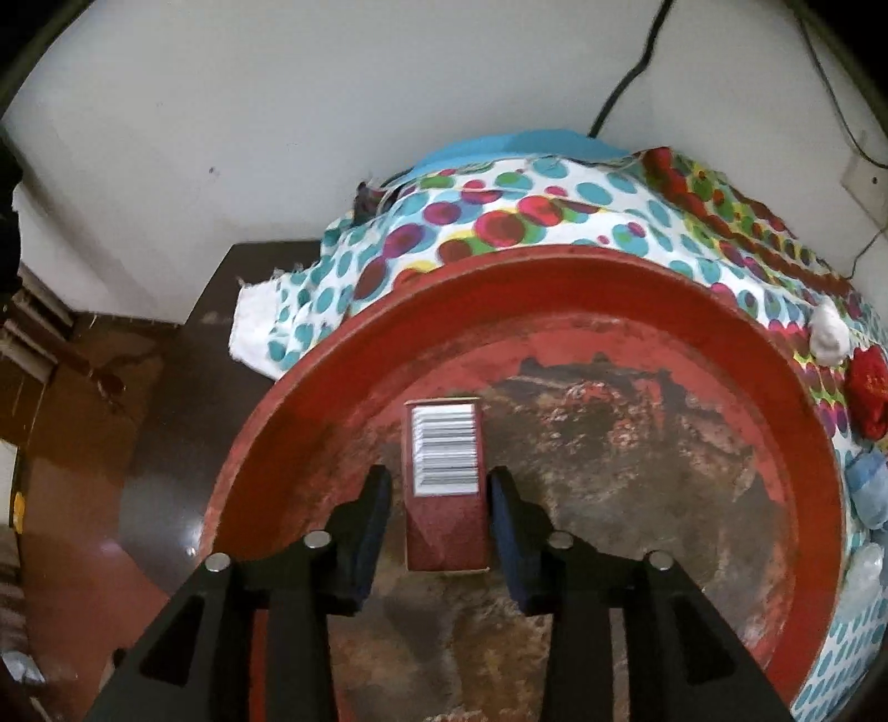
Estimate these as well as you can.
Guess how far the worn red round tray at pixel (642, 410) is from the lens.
146 millimeters, roughly.
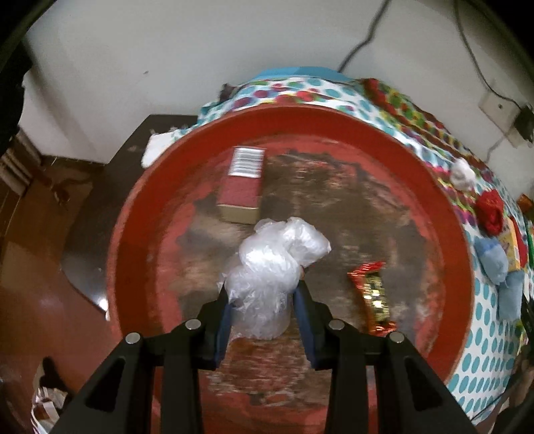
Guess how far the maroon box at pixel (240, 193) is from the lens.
151 millimeters, roughly.
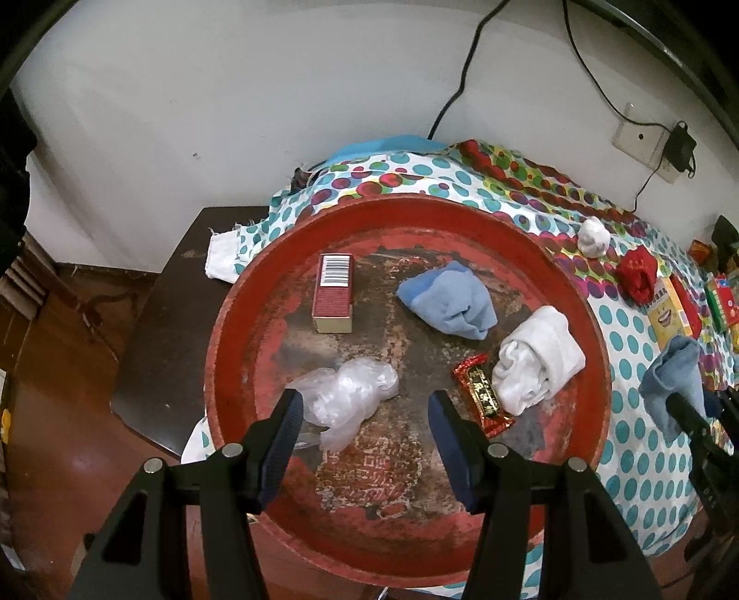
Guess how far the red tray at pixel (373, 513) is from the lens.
167 millimeters, roughly.
